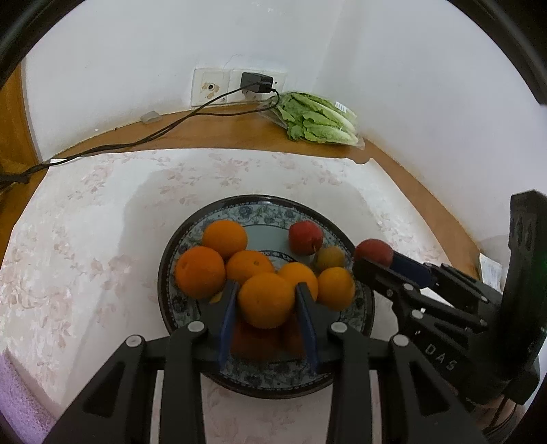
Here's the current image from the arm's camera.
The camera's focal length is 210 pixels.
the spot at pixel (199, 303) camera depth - 14 centimeters.
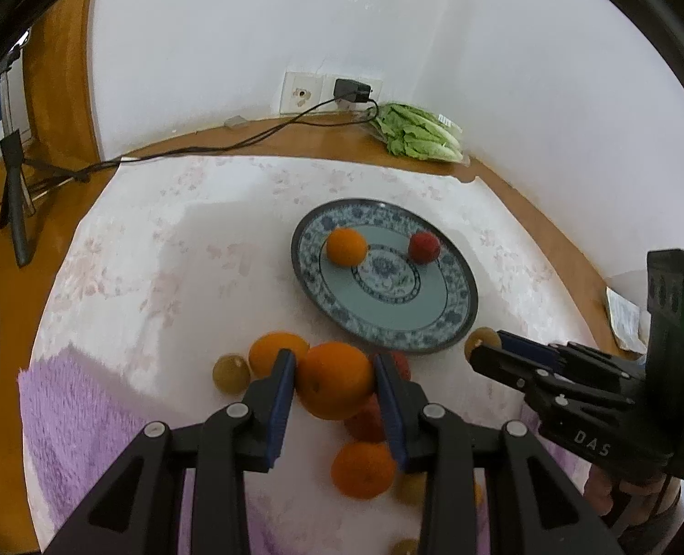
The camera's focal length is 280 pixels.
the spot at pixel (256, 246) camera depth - 24 centimeters.
